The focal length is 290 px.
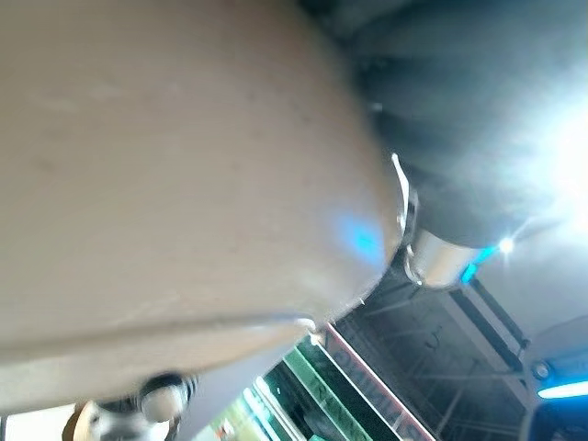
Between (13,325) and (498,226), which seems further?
(498,226)

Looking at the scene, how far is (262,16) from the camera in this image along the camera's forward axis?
50 mm

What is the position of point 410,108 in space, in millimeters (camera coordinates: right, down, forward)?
(23, -27, 61)

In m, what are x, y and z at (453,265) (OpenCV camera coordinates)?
(0.050, 0.009, 0.094)

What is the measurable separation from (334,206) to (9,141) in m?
0.062

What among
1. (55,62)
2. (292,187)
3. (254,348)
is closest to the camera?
(55,62)

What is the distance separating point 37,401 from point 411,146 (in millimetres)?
129

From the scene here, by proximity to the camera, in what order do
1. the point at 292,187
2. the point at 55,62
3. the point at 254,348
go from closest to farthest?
the point at 55,62 < the point at 292,187 < the point at 254,348

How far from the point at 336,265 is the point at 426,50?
6.0 centimetres

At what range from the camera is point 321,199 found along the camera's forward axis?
72 millimetres

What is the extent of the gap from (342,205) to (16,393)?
100 millimetres

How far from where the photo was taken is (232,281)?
7.5 centimetres

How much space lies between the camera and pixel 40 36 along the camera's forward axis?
0.136 ft

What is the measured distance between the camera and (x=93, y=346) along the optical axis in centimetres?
6.9

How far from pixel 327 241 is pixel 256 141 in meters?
0.036

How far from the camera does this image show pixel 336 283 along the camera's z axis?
0.100 meters

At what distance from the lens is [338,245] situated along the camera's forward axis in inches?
3.40

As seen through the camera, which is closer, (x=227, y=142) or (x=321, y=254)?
(x=227, y=142)

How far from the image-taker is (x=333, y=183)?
7.1cm

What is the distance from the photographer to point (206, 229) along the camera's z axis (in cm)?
6.2

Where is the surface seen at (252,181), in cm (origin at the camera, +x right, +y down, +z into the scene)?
(-1.0, -1.2, 6.1)

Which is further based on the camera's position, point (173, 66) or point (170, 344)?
point (170, 344)

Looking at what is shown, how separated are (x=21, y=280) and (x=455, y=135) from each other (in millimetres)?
89
